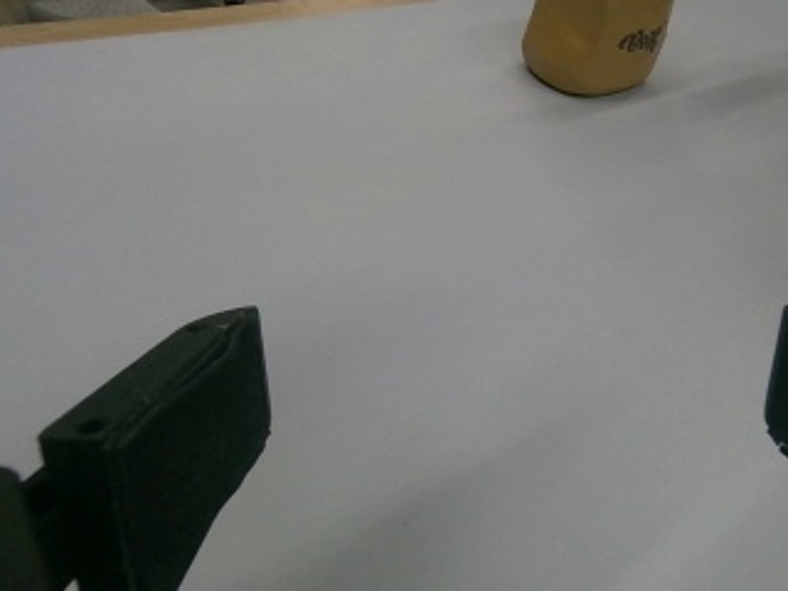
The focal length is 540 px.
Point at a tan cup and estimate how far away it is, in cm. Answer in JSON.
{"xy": [592, 43], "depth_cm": 29.3}
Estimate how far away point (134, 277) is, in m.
0.184
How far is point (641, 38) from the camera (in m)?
0.299
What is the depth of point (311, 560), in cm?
12.6
